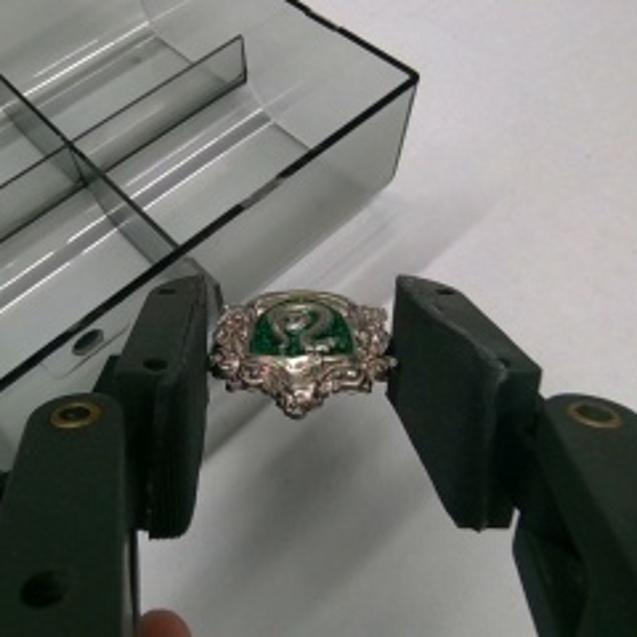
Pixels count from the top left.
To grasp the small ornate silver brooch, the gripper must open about 3.0 centimeters.
